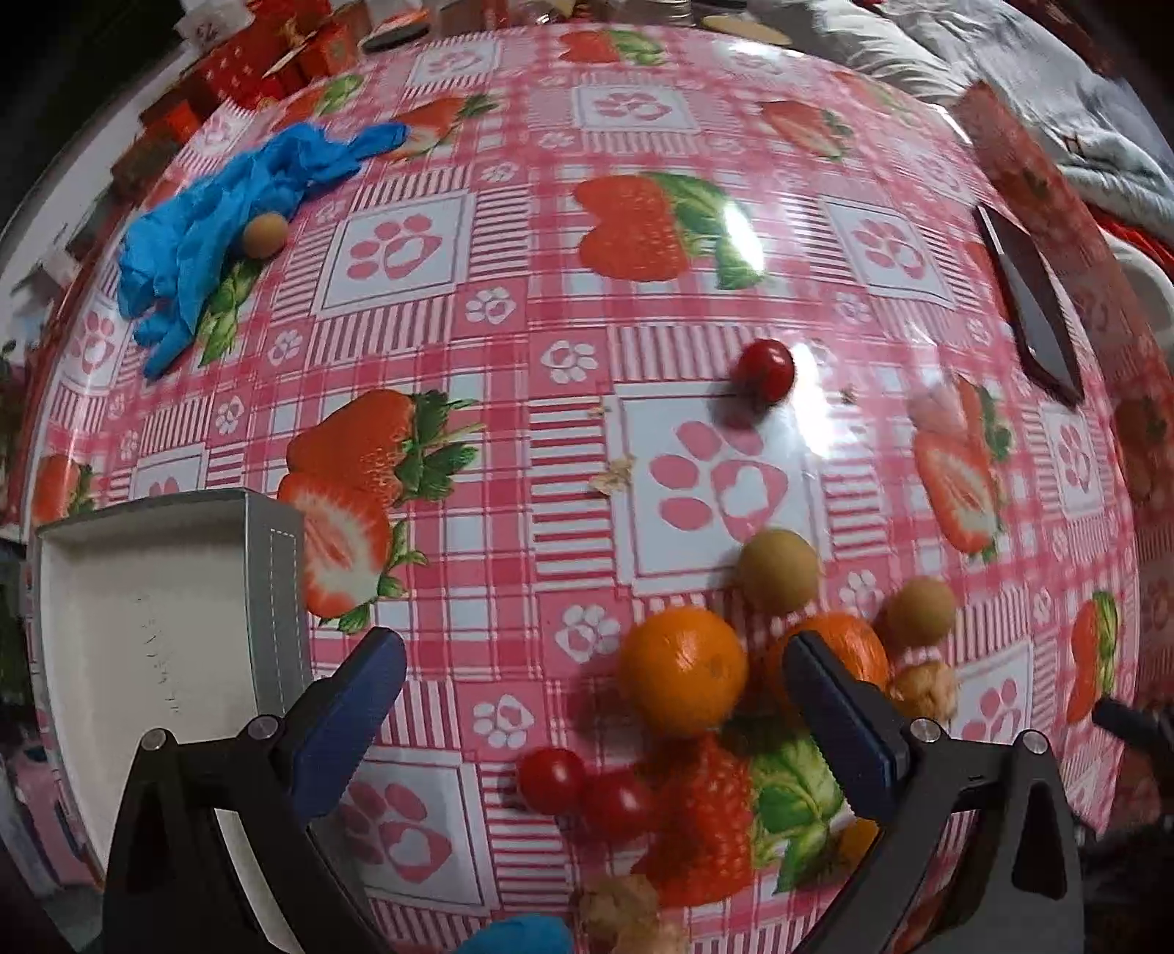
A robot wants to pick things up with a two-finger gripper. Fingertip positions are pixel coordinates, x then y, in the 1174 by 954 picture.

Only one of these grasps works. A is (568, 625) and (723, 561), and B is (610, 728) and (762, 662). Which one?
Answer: B

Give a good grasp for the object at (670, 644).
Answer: [[614, 740], [732, 590]]

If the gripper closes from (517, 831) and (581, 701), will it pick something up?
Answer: Yes

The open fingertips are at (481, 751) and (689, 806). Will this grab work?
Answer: Yes

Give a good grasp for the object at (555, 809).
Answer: [[559, 832], [612, 733]]

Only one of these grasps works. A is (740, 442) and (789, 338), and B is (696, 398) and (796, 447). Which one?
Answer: A

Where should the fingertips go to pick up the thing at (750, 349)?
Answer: [[709, 346], [806, 420]]

